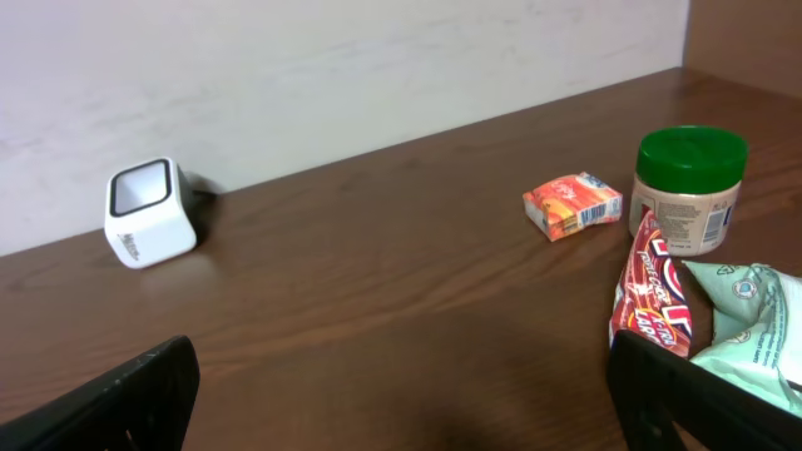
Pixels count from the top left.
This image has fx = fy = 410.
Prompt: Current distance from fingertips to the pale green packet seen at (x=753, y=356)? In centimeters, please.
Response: The fingertips are 22.1 cm from the pale green packet seen at (x=753, y=356).

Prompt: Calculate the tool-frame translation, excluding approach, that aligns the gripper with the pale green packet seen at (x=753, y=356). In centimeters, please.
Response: In the gripper's frame, pointing the fingers straight at the pale green packet seen at (x=753, y=356) calls for a shift of 18.5 cm right and 7.8 cm down.

